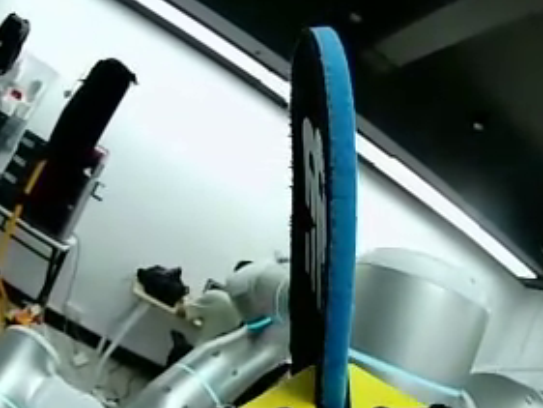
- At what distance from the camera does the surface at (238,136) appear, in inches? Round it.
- Approximately 130 inches.
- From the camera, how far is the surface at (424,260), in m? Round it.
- Approximately 0.27 meters.
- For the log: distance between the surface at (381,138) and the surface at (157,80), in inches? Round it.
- Approximately 75 inches.
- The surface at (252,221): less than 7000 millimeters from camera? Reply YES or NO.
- YES.
